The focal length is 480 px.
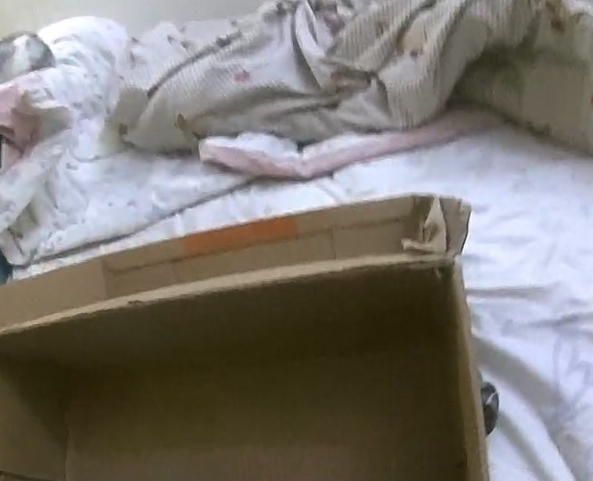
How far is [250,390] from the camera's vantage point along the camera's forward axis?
0.987 feet

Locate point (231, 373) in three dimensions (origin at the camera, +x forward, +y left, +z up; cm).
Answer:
(31.0, 4.3, -8.9)

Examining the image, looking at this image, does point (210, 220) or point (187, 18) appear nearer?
point (210, 220)

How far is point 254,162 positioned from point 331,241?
311mm

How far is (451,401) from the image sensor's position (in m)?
0.260

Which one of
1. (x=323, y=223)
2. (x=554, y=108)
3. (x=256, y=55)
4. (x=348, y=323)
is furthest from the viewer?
(x=256, y=55)

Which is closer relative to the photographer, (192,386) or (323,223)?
(192,386)

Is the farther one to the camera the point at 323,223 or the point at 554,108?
the point at 554,108

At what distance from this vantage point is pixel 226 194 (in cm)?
67.7

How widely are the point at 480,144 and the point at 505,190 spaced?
0.135 metres

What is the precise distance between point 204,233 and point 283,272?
208 millimetres

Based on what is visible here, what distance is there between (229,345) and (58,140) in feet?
1.809

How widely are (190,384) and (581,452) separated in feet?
0.895

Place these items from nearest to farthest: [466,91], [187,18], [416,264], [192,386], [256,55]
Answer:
1. [416,264]
2. [192,386]
3. [466,91]
4. [256,55]
5. [187,18]

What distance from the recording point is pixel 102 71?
1.083 m

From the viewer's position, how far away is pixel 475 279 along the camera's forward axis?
39.4 centimetres

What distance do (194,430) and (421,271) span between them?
0.610 ft

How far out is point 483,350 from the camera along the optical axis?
33.8 cm

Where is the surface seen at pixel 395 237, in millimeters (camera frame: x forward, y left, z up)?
(384, -80, 4)

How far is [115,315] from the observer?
0.237 meters

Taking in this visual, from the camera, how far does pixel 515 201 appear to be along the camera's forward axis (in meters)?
0.480

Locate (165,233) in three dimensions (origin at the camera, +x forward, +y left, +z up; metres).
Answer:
(0.623, 0.172, 0.012)

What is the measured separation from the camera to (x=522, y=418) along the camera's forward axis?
290 mm
